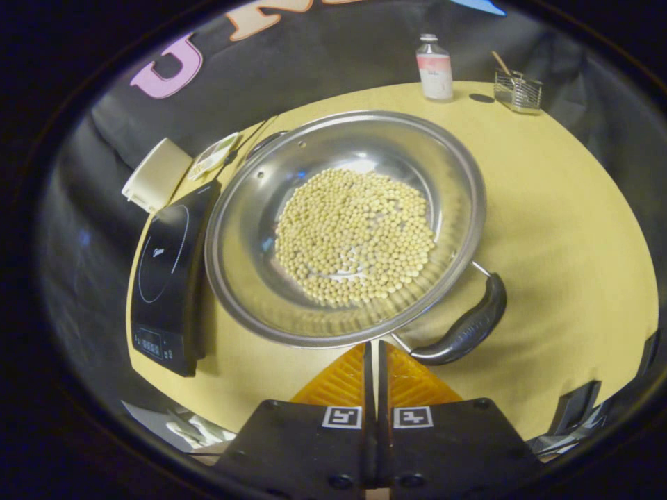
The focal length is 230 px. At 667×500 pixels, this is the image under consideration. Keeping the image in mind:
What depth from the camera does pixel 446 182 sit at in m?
0.19

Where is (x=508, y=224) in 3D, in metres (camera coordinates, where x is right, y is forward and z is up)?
(0.184, 0.183, 0.033)

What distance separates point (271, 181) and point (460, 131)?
0.30 meters

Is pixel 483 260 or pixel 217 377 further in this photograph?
pixel 217 377

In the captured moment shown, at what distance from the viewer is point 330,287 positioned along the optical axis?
21.5cm

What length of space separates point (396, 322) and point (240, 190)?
241mm

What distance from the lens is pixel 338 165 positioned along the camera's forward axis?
0.904ft

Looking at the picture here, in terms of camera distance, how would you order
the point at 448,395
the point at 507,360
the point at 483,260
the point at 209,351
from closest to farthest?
the point at 448,395 < the point at 507,360 < the point at 483,260 < the point at 209,351

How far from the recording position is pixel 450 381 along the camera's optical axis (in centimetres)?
14.3

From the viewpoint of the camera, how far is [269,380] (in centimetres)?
20.7

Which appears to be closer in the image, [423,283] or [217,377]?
[423,283]

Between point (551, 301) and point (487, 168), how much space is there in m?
0.20

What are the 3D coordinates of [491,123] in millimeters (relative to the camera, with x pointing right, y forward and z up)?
(260, 255, 261)

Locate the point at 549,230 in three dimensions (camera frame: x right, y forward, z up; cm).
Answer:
(23.5, 15.9, 2.8)

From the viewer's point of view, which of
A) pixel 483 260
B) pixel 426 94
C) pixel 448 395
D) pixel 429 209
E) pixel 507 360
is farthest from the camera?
pixel 426 94

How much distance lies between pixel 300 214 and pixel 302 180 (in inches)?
2.33

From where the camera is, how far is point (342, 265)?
0.728 feet

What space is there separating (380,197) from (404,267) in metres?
0.10

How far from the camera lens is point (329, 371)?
102mm

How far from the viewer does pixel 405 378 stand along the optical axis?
0.09 metres

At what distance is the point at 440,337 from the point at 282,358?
0.17m

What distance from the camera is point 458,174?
0.17 meters
